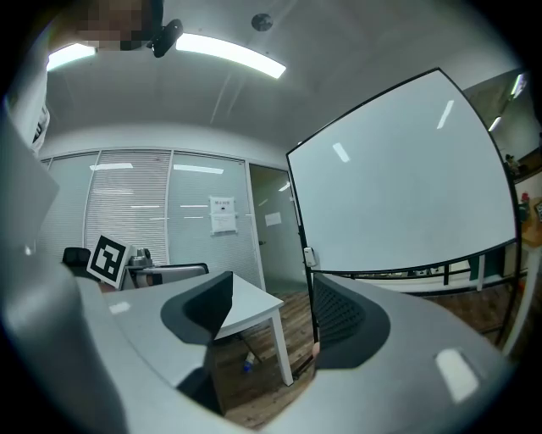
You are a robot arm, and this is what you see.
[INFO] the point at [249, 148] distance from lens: 2.10 metres
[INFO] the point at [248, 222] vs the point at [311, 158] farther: The point at [248, 222]
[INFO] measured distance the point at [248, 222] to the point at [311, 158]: 1.28 metres
